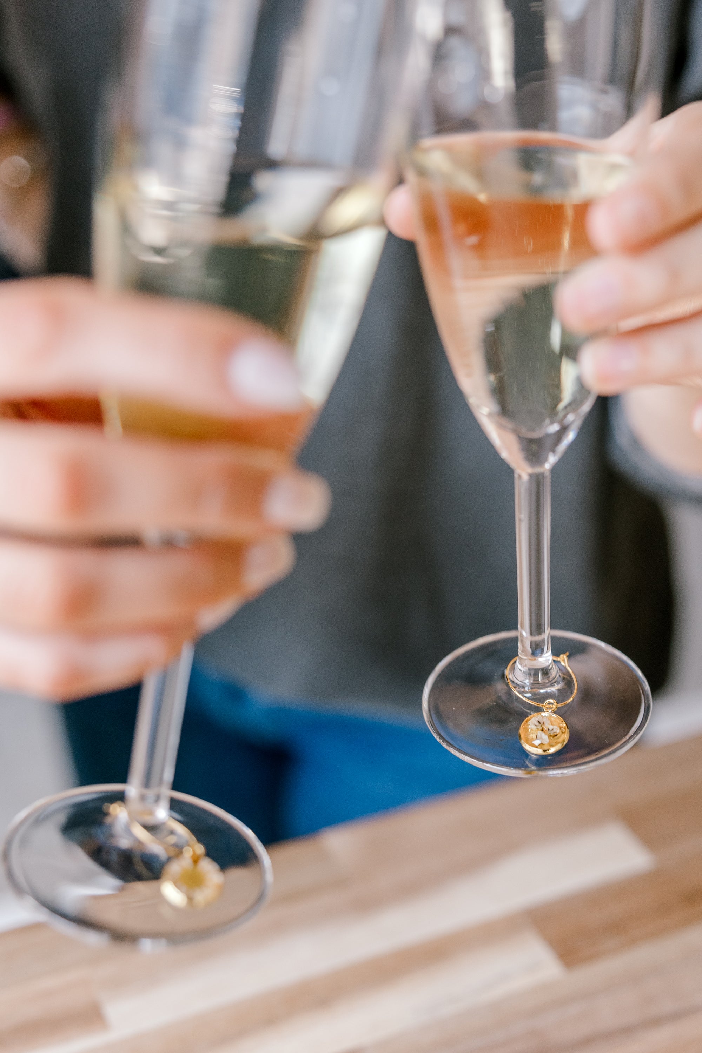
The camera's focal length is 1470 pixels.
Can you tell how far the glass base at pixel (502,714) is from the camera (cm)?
Roughly 39.9cm.
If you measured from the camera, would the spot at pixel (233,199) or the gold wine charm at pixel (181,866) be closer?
The spot at pixel (233,199).
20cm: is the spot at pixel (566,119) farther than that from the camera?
Yes.
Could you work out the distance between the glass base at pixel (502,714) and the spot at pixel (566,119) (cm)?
Roughly 15.7cm.
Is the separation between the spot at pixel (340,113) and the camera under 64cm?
Yes.
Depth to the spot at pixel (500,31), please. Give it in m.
Roughly 0.333m.
